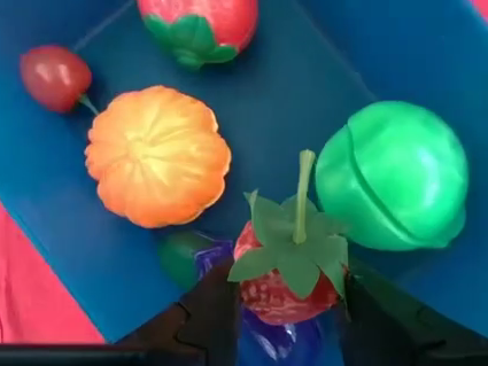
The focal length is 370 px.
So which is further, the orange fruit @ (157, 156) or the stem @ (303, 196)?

orange fruit

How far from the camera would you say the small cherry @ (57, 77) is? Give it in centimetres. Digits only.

13.8

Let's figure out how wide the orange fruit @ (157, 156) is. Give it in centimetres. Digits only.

4.4

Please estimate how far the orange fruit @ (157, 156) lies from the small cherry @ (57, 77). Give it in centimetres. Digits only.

5.5

